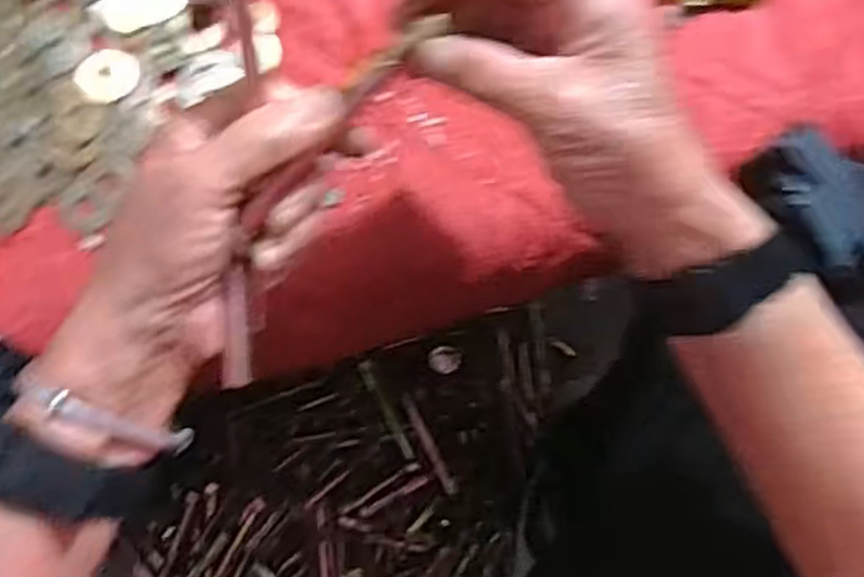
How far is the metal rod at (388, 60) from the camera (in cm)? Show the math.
Endpoints: (343, 107), (444, 15)
Physical size ≈ 5.0 cm
Apparent size = √((444 - 343)² + (107 - 15)²) = 137 px
Focal length ≈ 820 px
Distance from the camera = focal length × physical size / apparent size = 820 × 5.0 / 137 = 29.9 cm
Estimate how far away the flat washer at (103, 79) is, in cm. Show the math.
Endpoints: (72, 76), (141, 76)
Physical size ≈ 3.4 cm
Apparent size = 141 - 72 = 69 px
Distance from the camera = focal length × physical size / apparent size = 820 × 3.4 / 69 = 40.4 cm
